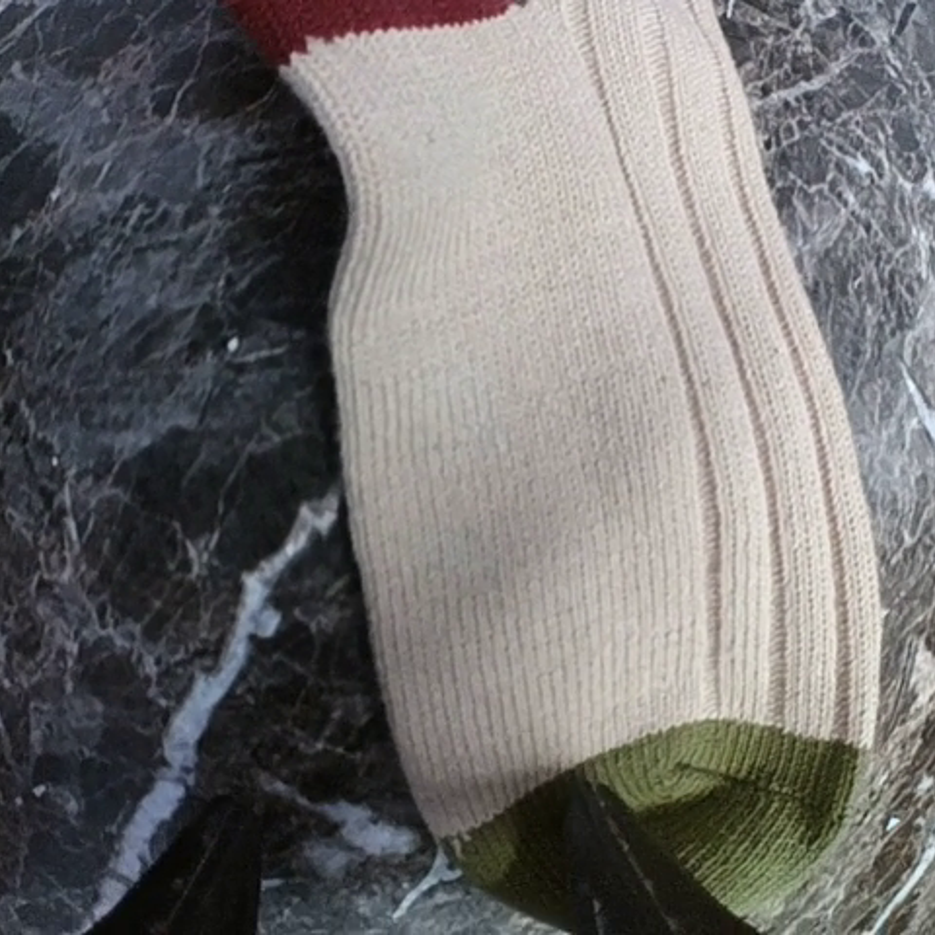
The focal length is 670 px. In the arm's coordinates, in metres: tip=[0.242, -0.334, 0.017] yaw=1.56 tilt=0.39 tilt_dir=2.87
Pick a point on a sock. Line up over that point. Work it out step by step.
Sock: at (610, 526)
Going straight down, the gripper lands at: (410, 818)
Error right in the image ≈ 0.029 m
Error up in the image ≈ 0.045 m
Image right, in the arm's axes = (cos(yaw), sin(yaw)) = (cos(1.56), sin(1.56)) = (0.011, 1.000)
Image up, in the arm's axes = (-sin(yaw), cos(yaw)) = (-1.000, 0.011)
Move = error right · image right + error up · image up = 0.029 · (0.011, 1.000) + 0.045 · (-1.000, 0.011) = (-0.045, 0.029) m
Target = tip + move = (0.242, -0.334) + (-0.045, 0.029) = (0.197, -0.305) m
Distance to move = √((-0.045)² + 0.029²) = 0.054 m
Lined up already (within 0.02 m)? 0.054 ≥ 0.02, so no
